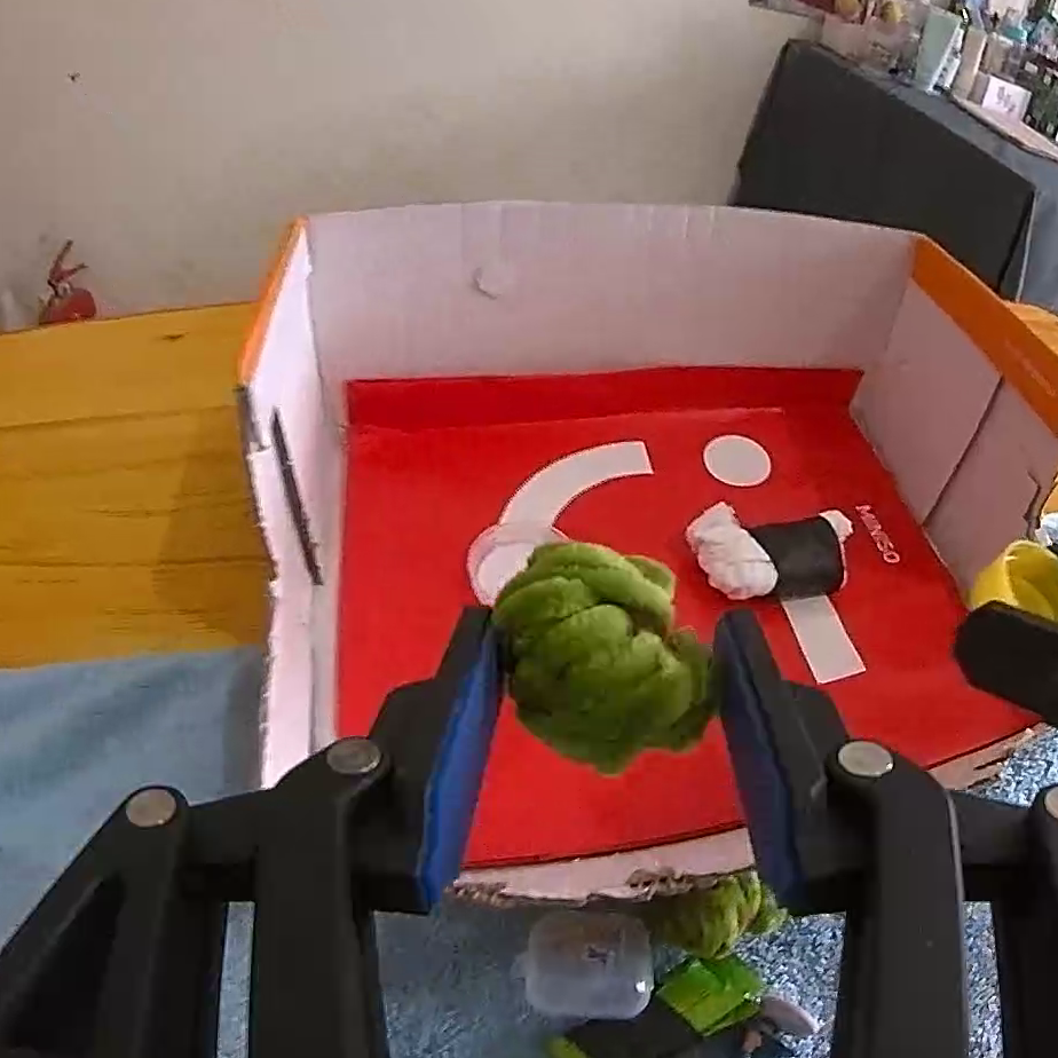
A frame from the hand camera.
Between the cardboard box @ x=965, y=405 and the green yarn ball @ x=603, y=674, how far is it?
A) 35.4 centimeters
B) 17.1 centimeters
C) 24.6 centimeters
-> C) 24.6 centimeters
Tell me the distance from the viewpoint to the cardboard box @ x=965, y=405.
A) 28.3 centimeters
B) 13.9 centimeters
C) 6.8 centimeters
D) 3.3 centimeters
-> A) 28.3 centimeters
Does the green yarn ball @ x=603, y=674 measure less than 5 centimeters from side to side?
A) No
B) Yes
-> B) Yes
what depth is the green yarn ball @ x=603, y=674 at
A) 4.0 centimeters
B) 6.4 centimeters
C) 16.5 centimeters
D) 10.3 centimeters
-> D) 10.3 centimeters
